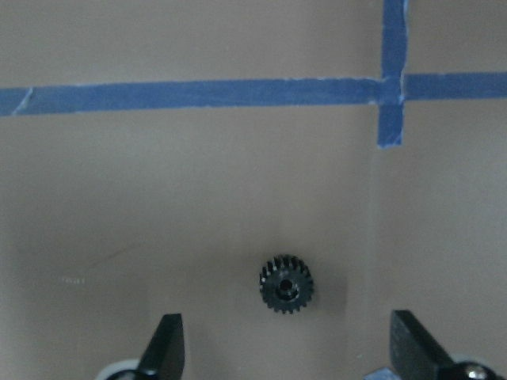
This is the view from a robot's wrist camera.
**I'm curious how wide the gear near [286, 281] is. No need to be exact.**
2cm.

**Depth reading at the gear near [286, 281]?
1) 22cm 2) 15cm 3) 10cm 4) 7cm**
2

